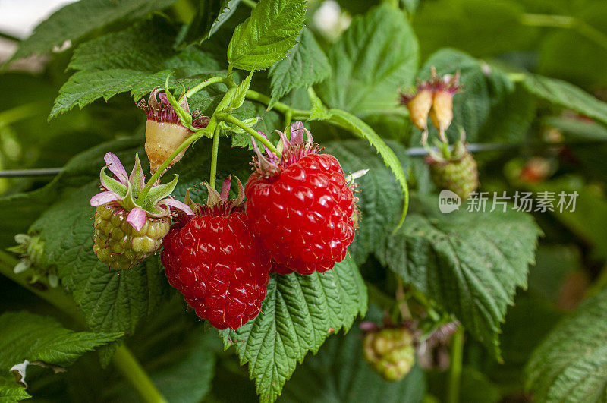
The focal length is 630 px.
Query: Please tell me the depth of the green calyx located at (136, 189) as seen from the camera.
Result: 0.120 meters
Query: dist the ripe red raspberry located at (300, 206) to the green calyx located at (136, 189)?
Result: 0.032 meters
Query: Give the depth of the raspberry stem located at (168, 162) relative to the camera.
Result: 0.116 meters
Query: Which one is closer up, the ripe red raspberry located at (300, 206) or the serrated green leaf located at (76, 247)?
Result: the ripe red raspberry
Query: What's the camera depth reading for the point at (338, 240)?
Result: 0.121 meters
